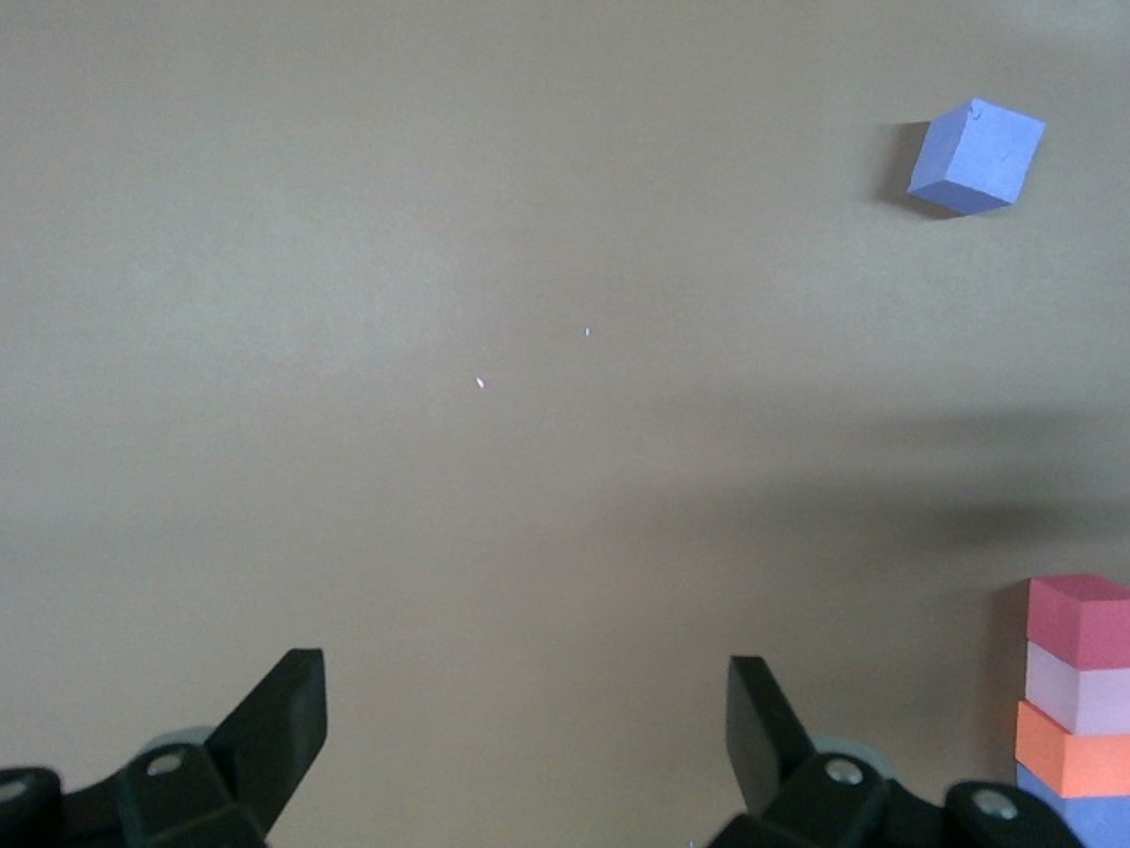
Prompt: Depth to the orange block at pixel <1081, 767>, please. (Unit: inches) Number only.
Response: 22.6

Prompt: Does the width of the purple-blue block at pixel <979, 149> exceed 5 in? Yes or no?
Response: No.

